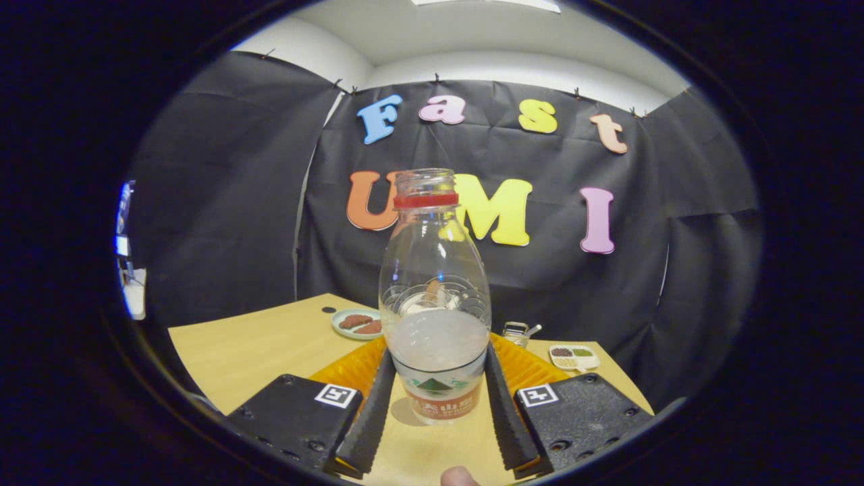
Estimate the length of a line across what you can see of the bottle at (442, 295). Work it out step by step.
Actual size ≈ 5.8 cm
Edges: (378, 302), (488, 290)
Size in pixels = √((488 − 378)² + (302 − 290)²) = 111 px
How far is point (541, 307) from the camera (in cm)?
75.7
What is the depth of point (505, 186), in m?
0.822
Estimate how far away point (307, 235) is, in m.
1.059
